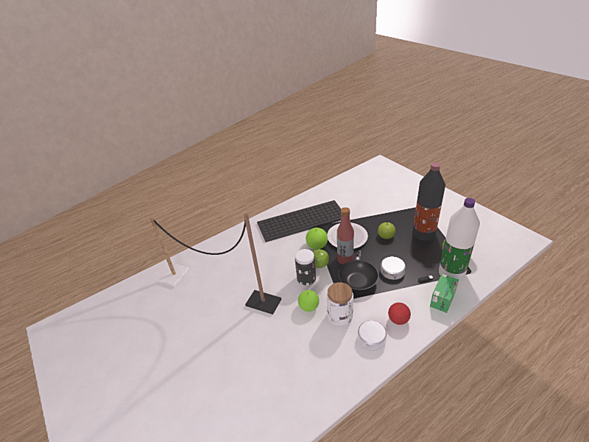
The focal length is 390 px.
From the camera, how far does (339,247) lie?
54.83 inches

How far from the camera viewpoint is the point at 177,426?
102.7 cm

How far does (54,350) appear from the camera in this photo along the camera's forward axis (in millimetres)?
1244

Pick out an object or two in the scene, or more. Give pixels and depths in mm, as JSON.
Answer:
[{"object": "jar", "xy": [305, 267], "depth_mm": 1304}, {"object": "keyboard", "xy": [300, 220], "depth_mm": 1625}, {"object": "can", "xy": [372, 335], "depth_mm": 1153}]

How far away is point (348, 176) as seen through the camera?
1885 mm

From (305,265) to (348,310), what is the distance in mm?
212

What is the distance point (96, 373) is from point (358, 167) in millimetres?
1393

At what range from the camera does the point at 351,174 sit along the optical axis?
6.210 ft

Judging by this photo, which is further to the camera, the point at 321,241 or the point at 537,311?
the point at 537,311

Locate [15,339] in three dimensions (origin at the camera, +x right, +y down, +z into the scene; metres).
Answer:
(-1.623, 0.691, 2.266)

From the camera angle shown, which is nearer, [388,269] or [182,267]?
[388,269]

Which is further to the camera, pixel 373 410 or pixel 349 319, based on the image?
pixel 373 410

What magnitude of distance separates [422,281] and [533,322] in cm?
116.8

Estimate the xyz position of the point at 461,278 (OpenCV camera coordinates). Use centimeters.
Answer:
(56.5, 19.6, 132.2)

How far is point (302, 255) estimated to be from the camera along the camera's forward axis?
131.5 cm

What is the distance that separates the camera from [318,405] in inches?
40.96

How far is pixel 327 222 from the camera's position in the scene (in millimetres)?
1612

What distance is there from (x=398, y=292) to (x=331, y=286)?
26.8 cm
